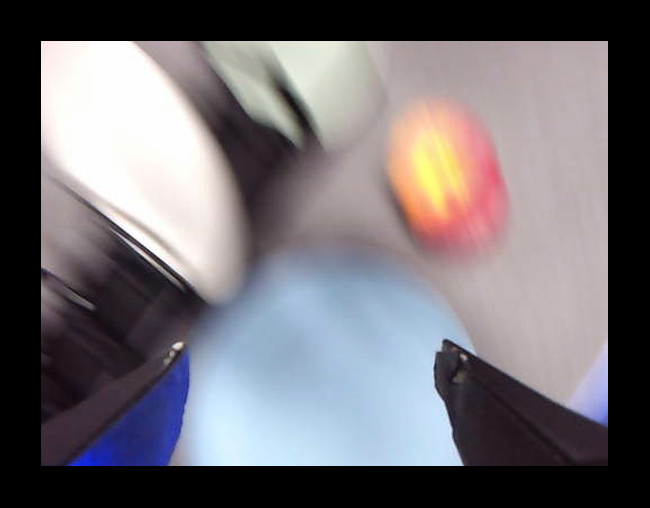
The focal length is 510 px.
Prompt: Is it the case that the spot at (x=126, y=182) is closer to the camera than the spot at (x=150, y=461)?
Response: no

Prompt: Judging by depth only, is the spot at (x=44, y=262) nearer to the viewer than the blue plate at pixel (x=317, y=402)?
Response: no

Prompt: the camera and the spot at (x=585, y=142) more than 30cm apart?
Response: yes

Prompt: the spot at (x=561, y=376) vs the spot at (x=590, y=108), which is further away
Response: Of the spot at (x=561, y=376) and the spot at (x=590, y=108), the one sitting further away is the spot at (x=590, y=108).

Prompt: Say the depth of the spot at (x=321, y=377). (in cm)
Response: In this image, the depth of the spot at (x=321, y=377) is roughly 36cm.

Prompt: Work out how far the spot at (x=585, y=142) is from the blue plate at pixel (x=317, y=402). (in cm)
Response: distance from the spot at (x=585, y=142) to the blue plate at pixel (x=317, y=402) is roughly 26cm

